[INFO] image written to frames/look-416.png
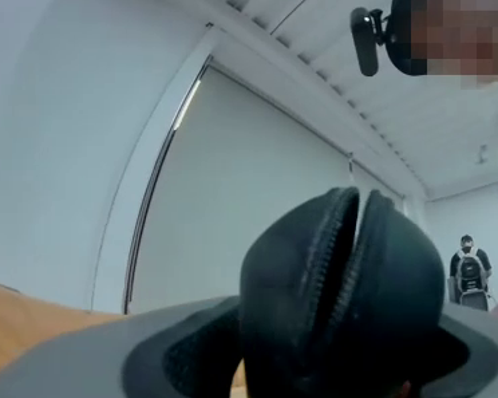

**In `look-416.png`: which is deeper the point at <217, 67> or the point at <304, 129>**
Depth comparison of the point at <217, 67> and the point at <304, 129>: the farther is the point at <304, 129>.

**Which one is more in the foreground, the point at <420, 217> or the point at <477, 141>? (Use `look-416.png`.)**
The nearer to the camera, of the point at <420, 217> and the point at <477, 141>, is the point at <477, 141>.

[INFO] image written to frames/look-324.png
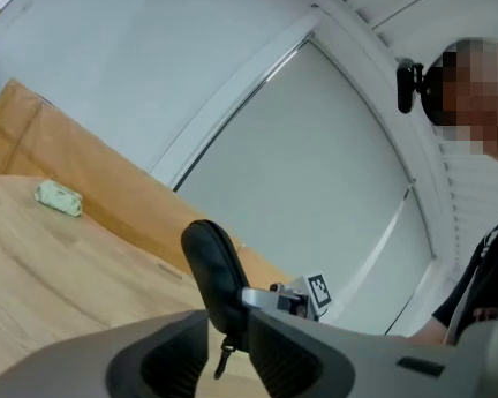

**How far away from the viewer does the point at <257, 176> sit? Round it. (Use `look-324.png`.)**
The point at <257, 176> lies at roughly 1.0 m from the camera.

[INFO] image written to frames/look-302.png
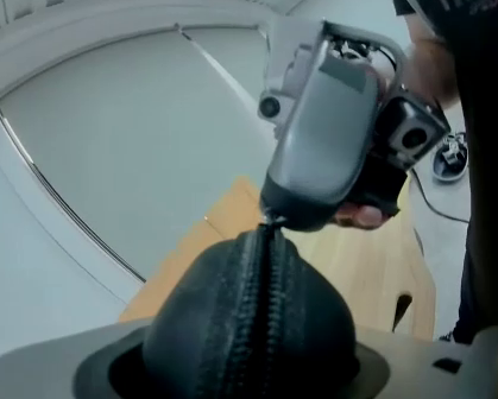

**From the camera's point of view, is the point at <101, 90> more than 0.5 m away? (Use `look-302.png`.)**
yes

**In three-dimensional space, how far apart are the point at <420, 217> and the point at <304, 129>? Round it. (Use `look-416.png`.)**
Measured in 3D, the distance from the point at <420, 217> to the point at <304, 129> is 2.8 m.

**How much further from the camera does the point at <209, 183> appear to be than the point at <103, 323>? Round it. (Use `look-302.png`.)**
Compared with the point at <103, 323>, the point at <209, 183> is farther from the lens by 0.7 m.

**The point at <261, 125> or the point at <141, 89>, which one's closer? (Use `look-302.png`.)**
The point at <141, 89> and the point at <261, 125> differ in depth, and the closer of them is the point at <141, 89>.

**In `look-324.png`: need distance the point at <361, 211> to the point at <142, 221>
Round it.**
The vector from the point at <361, 211> to the point at <142, 221> has a length of 1.6 m.

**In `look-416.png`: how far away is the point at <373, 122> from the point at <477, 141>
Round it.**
The distance from the point at <477, 141> to the point at <373, 122> is 1.7 m.

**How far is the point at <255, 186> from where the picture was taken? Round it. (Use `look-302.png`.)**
The point at <255, 186> sits 1.1 m from the camera.

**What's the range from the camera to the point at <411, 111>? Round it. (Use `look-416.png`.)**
In camera coordinates, the point at <411, 111> has a depth of 1.7 m.

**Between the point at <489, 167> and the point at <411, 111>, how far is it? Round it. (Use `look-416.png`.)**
The distance of the point at <411, 111> from the point at <489, 167> is about 2.5 m.

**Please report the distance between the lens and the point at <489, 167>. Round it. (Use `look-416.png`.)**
The estimated depth of the point at <489, 167> from the camera is 1.9 m.

